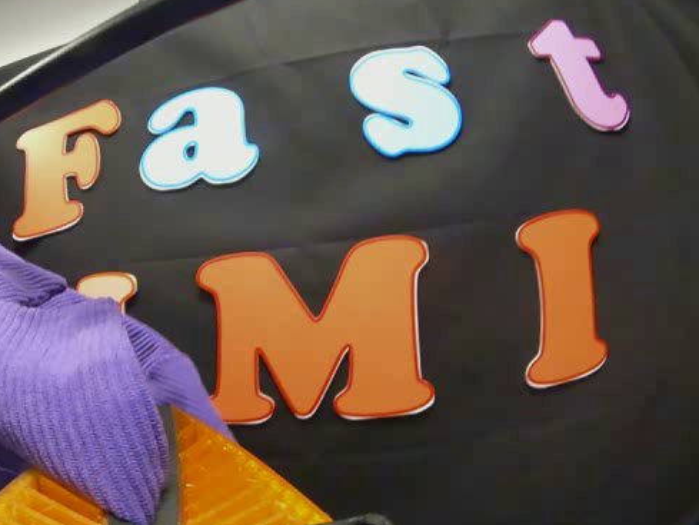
In this photo, of the surface at (126, 492) and the surface at (172, 316), the one closer to the camera is the surface at (126, 492).
In this photo, of the surface at (19, 326) and the surface at (127, 271), the one closer to the camera is the surface at (19, 326).
In this photo, of the surface at (82, 97) and the surface at (193, 352), the one closer to the camera is the surface at (193, 352).
From the lens, the surface at (309, 321) is about 761 mm away.
The surface at (309, 321) and the surface at (127, 271) are 359 mm apart.
